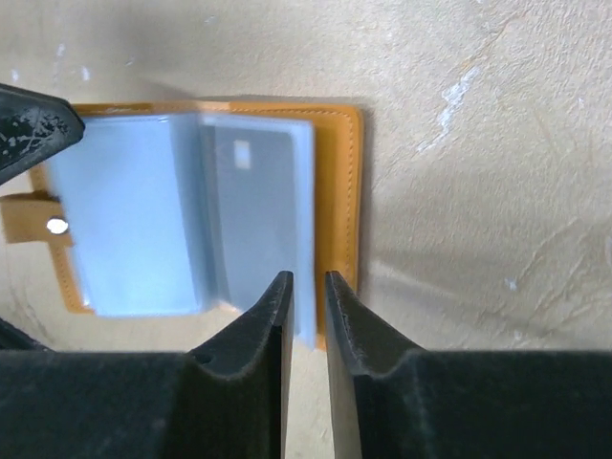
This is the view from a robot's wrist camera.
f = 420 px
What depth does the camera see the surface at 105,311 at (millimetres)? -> 201
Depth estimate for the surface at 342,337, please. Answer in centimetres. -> 8.6
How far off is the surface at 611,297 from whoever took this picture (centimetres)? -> 12.2
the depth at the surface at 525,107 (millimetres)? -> 119
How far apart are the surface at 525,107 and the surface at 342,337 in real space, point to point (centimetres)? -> 8.7
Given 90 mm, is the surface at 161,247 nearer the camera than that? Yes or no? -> No
